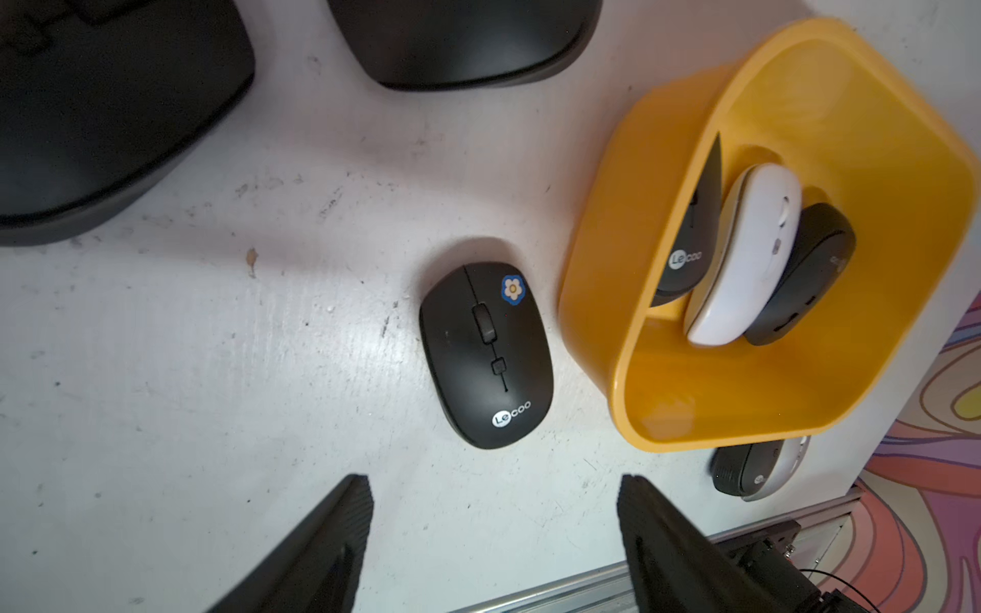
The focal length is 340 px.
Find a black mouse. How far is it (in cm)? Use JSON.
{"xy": [485, 343], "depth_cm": 15.3}
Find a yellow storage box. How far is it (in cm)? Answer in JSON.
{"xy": [815, 107], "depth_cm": 15.7}
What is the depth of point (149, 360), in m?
0.130
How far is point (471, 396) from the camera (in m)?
0.156
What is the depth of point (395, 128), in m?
0.133
